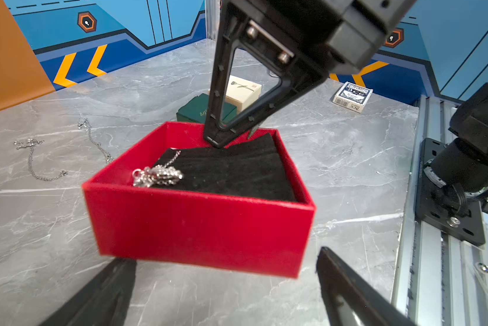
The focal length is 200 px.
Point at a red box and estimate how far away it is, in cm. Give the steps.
Position in the image: (236, 233)
Opposite edges: (89, 180), (315, 207)
Apparent size = sqrt((315 - 89)^2 + (207 - 180)^2) = 228 px
Physical size: about 7.9 cm
Depth = focal length * physical size / apparent size = 200 * 7.9 / 228 = 6.9 cm
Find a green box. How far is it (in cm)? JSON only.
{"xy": [191, 113], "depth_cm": 37.3}
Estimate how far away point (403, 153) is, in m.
0.368
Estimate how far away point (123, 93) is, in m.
0.481
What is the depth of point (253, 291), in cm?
21.4
